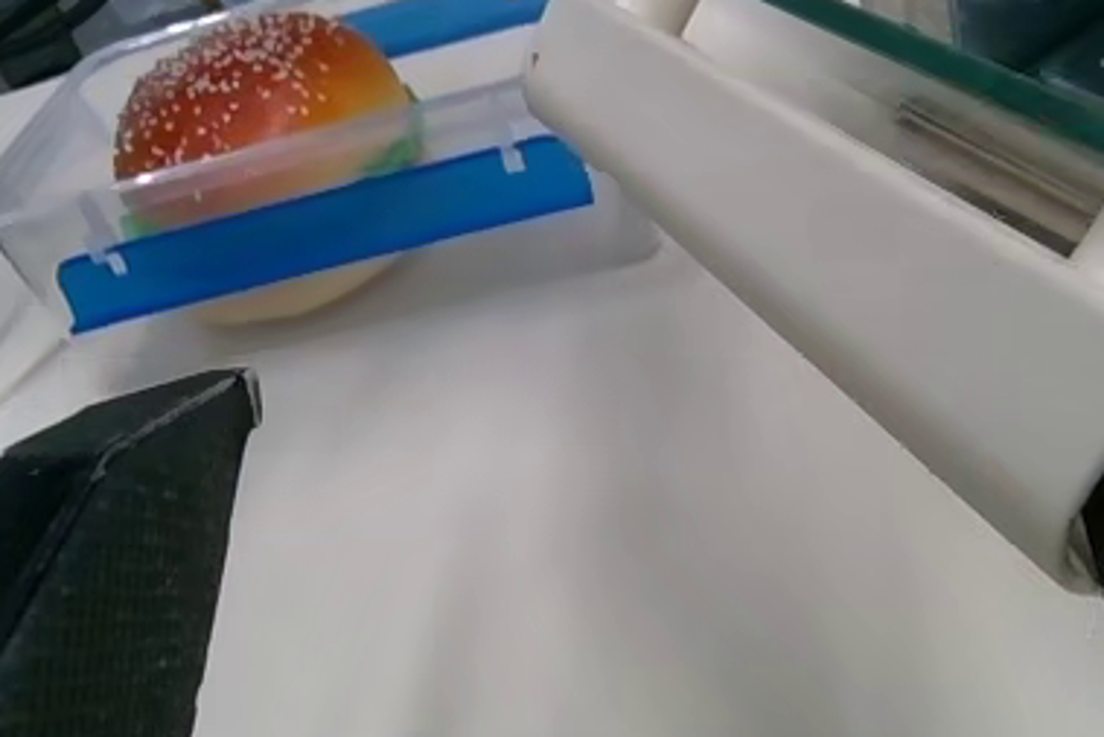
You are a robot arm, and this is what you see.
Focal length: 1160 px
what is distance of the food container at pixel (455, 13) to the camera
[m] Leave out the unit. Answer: 0.426
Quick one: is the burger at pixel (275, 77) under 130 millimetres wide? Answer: Yes
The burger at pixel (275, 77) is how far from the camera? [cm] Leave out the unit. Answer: 33.2
